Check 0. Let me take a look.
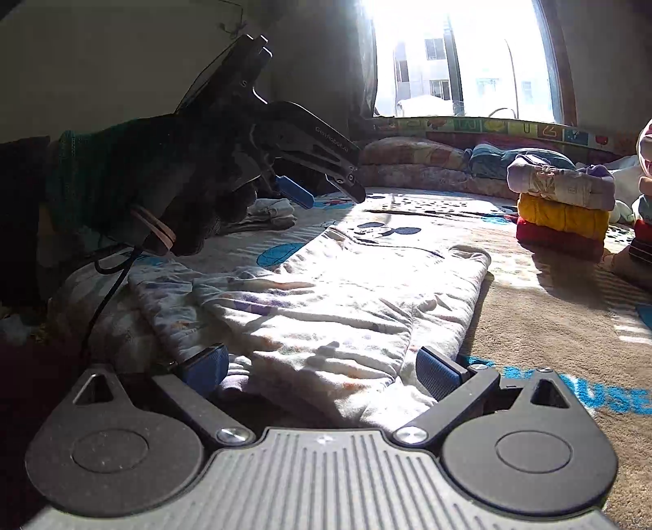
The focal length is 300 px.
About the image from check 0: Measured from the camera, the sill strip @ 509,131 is 132.2 cm away.
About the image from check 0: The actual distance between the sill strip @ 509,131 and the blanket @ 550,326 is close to 160.6 cm.
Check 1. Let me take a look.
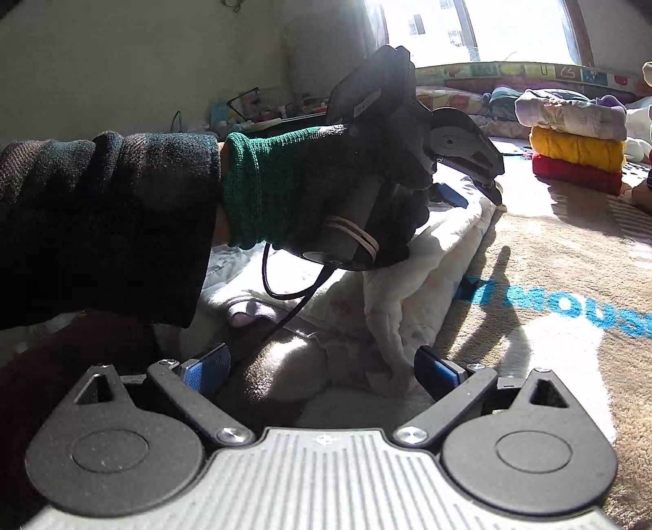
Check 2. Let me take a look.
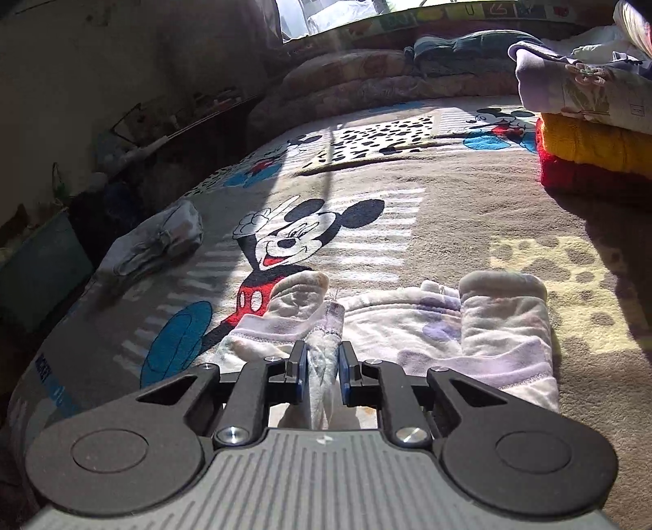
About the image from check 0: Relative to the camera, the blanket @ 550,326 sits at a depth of 24.1 cm.
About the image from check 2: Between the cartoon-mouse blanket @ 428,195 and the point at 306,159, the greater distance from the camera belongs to the point at 306,159.
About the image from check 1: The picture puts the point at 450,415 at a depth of 6.2 cm.
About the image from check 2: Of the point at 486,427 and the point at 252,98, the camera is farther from the point at 252,98.
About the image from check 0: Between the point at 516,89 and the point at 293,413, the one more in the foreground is the point at 293,413.
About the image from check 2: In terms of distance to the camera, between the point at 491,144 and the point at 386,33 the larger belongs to the point at 386,33.
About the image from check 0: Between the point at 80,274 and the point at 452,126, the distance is 185.6 cm.
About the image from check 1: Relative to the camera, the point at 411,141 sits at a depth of 19.6 cm.
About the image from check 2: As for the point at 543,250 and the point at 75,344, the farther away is the point at 75,344.
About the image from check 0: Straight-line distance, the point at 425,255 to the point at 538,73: 181.4 cm.
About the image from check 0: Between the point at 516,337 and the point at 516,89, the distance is 182.8 cm.
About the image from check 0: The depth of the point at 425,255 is 39.9 cm.
